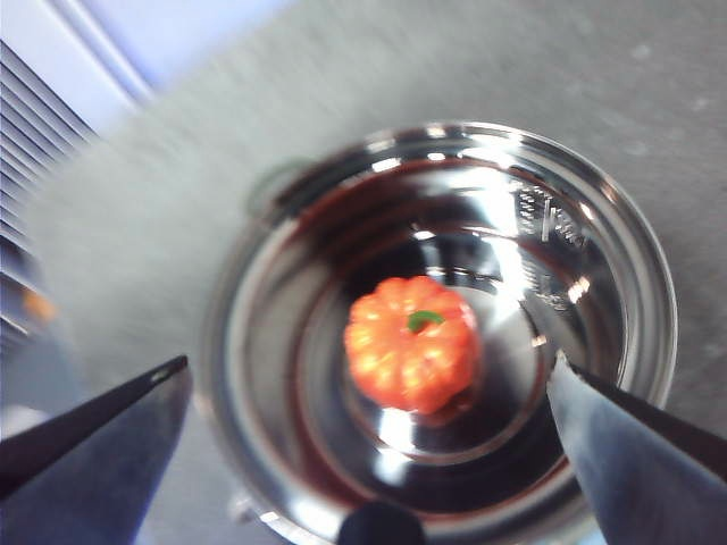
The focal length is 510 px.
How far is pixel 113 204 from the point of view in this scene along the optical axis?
573mm

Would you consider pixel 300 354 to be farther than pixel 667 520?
Yes

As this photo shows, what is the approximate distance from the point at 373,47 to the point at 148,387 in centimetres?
57.1

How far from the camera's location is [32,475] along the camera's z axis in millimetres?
60

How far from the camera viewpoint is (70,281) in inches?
20.96

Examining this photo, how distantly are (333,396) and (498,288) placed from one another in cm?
13.9

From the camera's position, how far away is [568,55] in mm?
500

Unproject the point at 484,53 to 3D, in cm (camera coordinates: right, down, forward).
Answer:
(11.6, -22.6, 53.5)

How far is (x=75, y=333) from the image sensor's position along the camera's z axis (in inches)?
19.51

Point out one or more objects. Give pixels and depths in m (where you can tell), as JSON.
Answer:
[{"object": "steamer", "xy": [517, 380]}, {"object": "pumpkin", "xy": [411, 340], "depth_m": 0.286}]

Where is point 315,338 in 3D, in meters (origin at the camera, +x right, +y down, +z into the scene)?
(-0.041, 0.048, 0.364)

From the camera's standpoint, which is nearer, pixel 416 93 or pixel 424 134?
pixel 424 134

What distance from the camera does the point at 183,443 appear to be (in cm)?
9.7

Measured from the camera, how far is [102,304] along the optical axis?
50.4cm

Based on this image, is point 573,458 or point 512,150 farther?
point 512,150

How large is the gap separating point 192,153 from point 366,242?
0.317 meters

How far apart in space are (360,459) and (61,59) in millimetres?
877

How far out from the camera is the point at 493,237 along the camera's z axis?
1.134 ft
